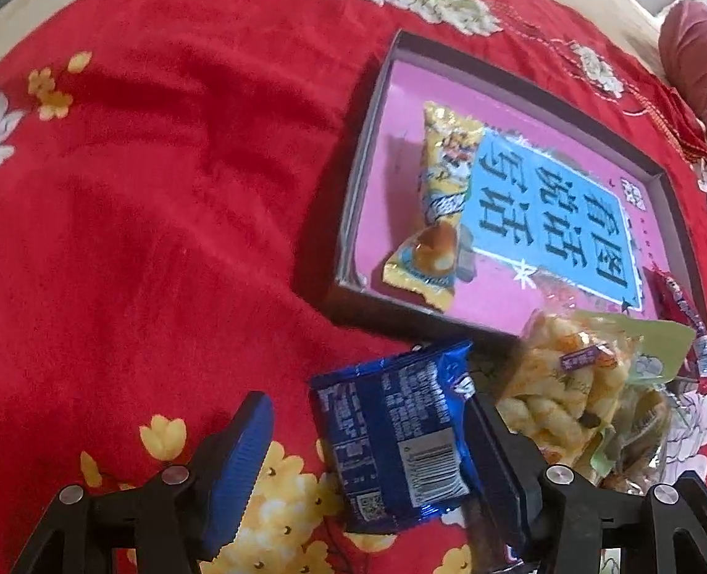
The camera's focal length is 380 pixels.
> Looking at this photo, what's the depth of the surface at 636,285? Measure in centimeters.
Close to 23.9 centimeters.
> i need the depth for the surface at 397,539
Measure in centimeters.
It's about 13.8 centimeters away.
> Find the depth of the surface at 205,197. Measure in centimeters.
18.1 centimeters, roughly.
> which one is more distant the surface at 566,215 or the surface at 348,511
My answer is the surface at 566,215.
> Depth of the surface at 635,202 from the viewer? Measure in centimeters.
About 28.3 centimeters.
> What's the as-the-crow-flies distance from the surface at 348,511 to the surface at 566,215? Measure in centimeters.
My estimate is 23.7 centimeters.
